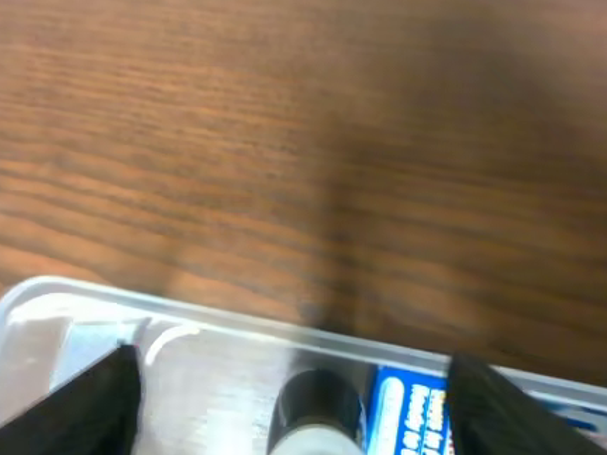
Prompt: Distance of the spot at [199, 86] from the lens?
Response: Maybe 25.6 centimeters.

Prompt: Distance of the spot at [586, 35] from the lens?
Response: Maybe 24.7 centimeters.

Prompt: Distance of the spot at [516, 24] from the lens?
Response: Maybe 25.0 centimeters.

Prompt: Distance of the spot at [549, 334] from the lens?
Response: Maybe 22.3 centimeters.

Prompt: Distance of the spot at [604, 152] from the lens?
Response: Maybe 23.6 centimeters.

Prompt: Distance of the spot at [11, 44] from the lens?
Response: Maybe 26.8 centimeters.

